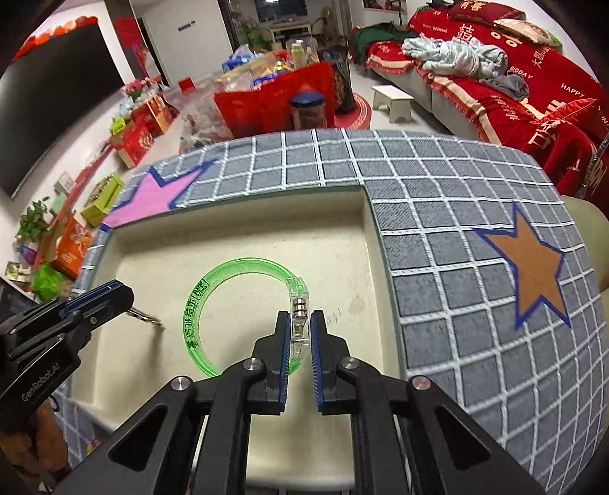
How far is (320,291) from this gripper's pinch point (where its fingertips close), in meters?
0.050

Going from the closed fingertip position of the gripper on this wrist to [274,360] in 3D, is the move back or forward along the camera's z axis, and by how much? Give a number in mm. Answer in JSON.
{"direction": "back", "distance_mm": 46}

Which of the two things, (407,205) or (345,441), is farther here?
(407,205)

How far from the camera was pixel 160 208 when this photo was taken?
27.4cm

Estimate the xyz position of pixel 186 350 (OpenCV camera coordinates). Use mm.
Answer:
(-90, 73, 163)

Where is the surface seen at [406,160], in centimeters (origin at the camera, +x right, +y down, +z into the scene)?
(13.2, -12.3, 24.6)

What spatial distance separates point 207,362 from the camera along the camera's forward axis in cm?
11.7

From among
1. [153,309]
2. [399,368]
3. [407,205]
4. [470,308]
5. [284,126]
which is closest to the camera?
[399,368]

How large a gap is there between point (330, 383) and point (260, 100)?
61.2 cm

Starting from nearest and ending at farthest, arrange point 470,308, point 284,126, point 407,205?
point 470,308
point 407,205
point 284,126

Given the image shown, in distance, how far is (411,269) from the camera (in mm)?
174

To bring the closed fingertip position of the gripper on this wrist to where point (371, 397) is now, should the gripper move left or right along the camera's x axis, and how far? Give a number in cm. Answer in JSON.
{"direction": "right", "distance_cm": 2.1}

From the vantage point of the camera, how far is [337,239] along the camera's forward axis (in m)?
0.197

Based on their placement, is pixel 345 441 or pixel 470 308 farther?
pixel 470 308

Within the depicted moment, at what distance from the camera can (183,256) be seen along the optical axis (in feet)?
0.702

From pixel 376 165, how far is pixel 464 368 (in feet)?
0.745

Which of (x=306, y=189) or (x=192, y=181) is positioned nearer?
(x=306, y=189)

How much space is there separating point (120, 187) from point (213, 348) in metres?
1.849

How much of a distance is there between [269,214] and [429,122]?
1608mm

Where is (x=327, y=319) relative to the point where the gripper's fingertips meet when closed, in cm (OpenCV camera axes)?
(2.0, 0.6, 3.4)

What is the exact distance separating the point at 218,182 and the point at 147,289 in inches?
6.25

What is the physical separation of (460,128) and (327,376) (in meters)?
1.272

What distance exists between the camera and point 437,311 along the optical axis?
0.153 meters

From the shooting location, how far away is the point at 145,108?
1.568 metres

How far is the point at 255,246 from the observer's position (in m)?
0.205

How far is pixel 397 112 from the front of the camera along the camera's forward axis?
1.204 meters

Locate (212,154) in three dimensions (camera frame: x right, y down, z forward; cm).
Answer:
(-13.0, -16.2, 31.3)
